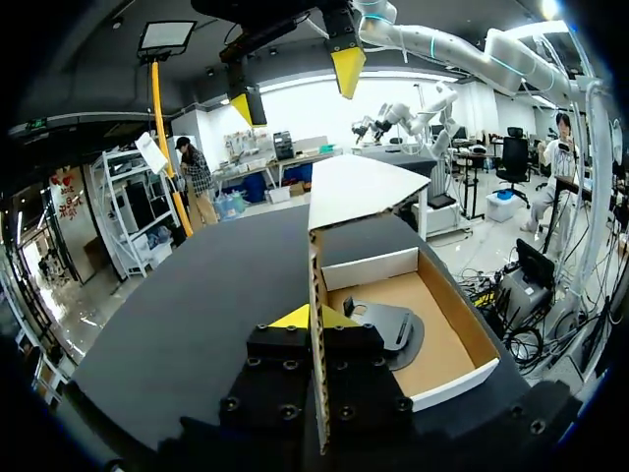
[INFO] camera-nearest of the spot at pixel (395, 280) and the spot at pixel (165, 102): spot at pixel (395, 280)
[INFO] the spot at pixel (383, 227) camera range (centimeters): 43
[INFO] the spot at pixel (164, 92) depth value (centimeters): 271
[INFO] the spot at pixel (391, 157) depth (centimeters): 151
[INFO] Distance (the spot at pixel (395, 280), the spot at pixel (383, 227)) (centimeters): 18
